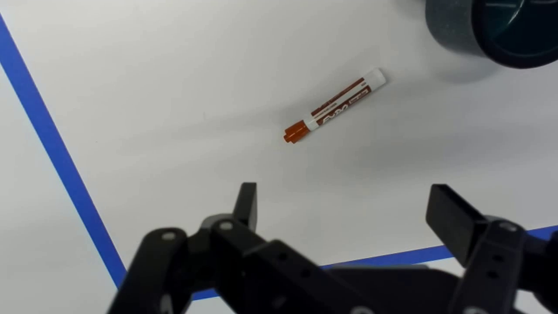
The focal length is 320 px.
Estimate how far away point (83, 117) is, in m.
0.343
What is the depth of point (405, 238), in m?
0.416
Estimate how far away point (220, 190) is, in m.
0.383
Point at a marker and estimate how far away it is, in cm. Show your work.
Position in the image: (372, 80)
Edge pixels: (285, 140), (382, 74)
Size in the image = √((382 − 285)² + (140 − 74)²) = 117 px
Real size ≈ 12.1 cm
Distance = focal length × real size ÷ size in the image = 320 × 12.1 ÷ 117 = 33.1 cm
